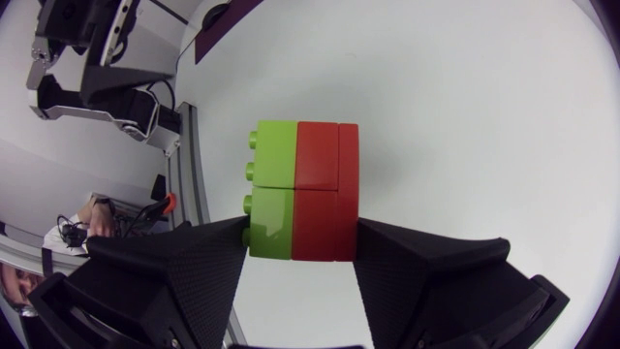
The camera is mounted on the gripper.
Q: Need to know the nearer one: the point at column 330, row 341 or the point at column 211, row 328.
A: The point at column 211, row 328
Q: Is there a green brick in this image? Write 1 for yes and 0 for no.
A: 1
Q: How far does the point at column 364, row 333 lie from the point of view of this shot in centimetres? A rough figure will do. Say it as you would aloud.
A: Seventeen centimetres
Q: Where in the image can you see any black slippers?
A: Black slippers not visible
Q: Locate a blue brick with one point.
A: Not in view
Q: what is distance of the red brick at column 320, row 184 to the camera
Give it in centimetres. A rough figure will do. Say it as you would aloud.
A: Eleven centimetres
